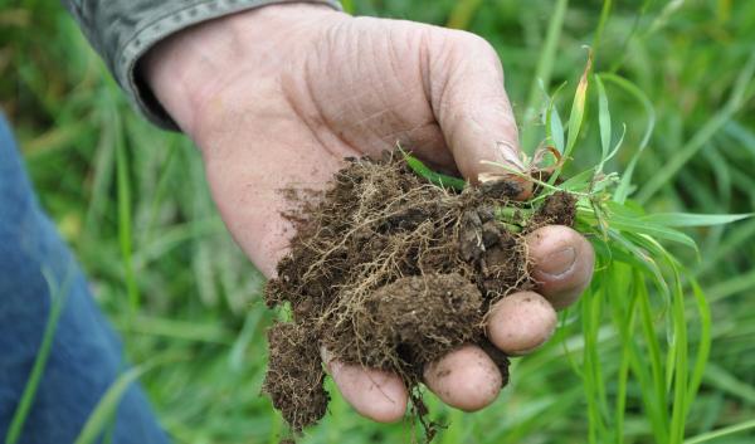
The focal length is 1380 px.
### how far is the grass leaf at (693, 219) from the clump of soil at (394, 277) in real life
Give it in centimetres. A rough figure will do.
Just about 11 centimeters.

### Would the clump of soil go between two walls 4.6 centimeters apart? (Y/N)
N.

